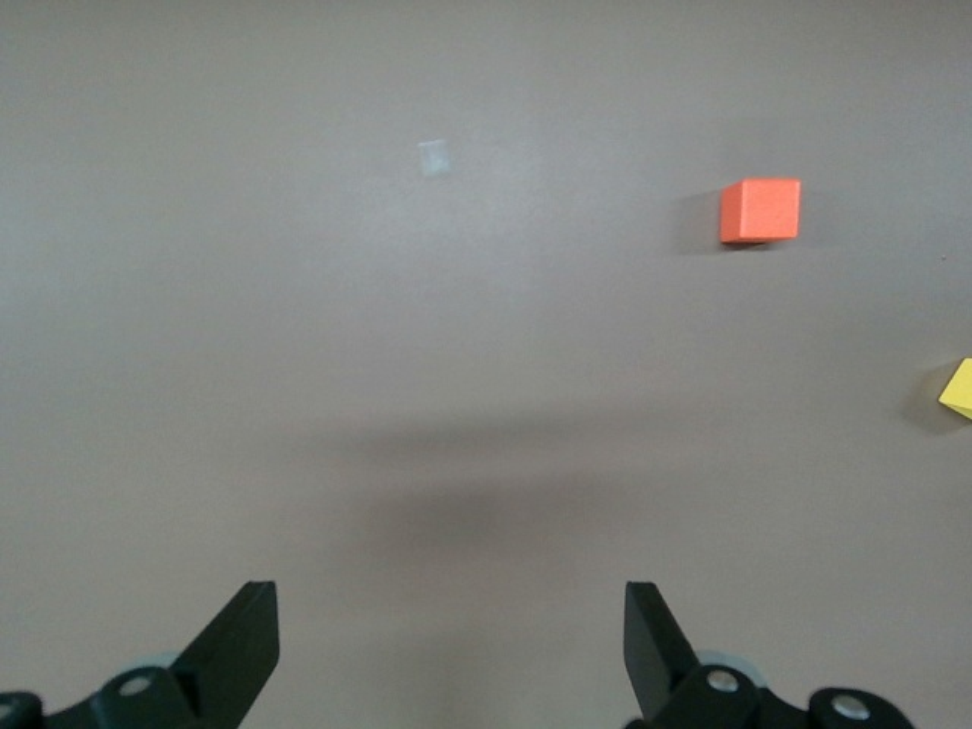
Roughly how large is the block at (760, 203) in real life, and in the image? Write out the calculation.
Real span ≈ 5.3 cm
Endpoints: (760, 178), (760, 242)
Span in the image = 242 − 178 = 64 px
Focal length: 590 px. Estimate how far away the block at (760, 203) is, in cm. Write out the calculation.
Depth = focal length × real span / span in the image = 590 × 5.3 / 64 = 48.9 cm
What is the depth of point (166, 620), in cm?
58.9
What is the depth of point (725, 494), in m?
0.575
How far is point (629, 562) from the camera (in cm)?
58.3
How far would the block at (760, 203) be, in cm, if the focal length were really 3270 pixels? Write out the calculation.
Depth = focal length × real span / span in the image = 3270 × 5.3 / 64 = 270.8 cm
